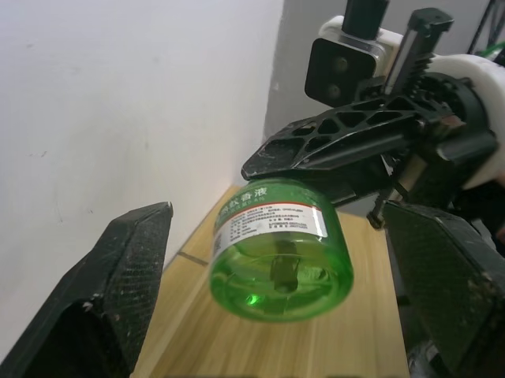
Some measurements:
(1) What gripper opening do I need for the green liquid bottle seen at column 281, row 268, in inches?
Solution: The real-world width of the green liquid bottle seen at column 281, row 268 is close to 1.7 inches.
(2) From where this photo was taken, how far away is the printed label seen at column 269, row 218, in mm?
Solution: The estimated depth of the printed label seen at column 269, row 218 from the camera is 98 millimetres.
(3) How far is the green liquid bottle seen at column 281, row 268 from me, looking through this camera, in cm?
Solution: The range from the camera to the green liquid bottle seen at column 281, row 268 is 10.0 centimetres.
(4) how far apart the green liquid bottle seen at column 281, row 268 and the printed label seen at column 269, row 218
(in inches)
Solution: The distance from the green liquid bottle seen at column 281, row 268 to the printed label seen at column 269, row 218 is 0.7 inches.
